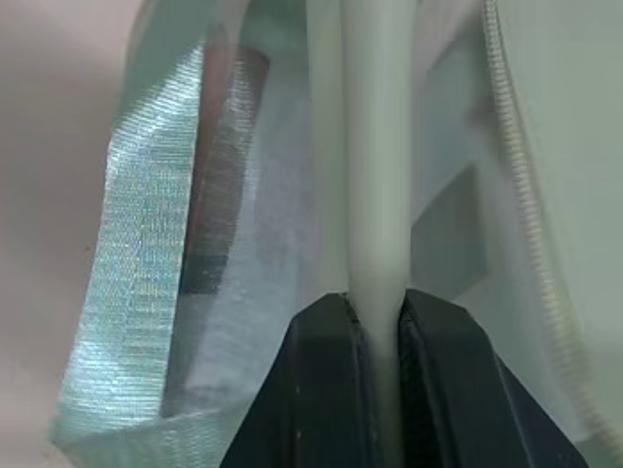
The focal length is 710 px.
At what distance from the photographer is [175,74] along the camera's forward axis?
15.4 cm

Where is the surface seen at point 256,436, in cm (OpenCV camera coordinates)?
(-0.5, 2.0, 6.8)

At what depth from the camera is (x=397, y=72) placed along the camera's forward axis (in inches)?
3.76

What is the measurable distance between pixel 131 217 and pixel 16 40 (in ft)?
0.528

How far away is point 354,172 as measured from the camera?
9.2 cm

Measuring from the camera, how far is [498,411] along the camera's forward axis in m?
0.068

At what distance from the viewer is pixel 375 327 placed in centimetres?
8.5

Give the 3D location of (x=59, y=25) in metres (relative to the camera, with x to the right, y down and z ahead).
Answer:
(-0.100, -0.083, 0.279)

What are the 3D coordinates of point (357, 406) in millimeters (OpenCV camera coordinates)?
(5, 17, 69)

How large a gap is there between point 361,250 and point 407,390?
0.75 inches

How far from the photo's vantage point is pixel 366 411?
0.069 metres

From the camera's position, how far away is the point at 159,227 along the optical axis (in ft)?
0.479

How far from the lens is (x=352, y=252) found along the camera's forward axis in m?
0.089

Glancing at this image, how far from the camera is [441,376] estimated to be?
7.1 cm
